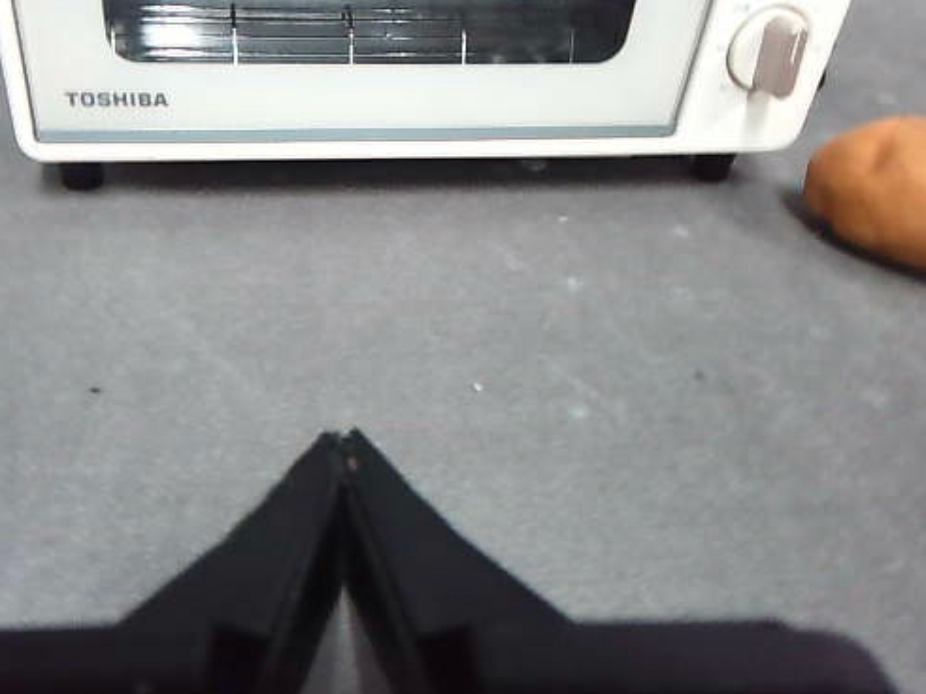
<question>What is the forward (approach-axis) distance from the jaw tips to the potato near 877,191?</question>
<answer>The potato near 877,191: 25.6 centimeters.</answer>
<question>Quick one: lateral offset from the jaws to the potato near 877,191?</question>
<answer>It comes to 23.0 centimeters right.</answer>
